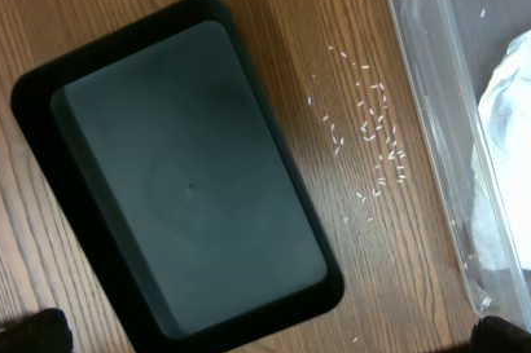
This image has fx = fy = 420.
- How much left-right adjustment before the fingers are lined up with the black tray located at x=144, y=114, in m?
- left: 0.111 metres
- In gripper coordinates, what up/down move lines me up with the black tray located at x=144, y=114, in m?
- down: 0.033 metres
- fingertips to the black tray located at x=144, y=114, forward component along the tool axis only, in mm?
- ~281 millimetres
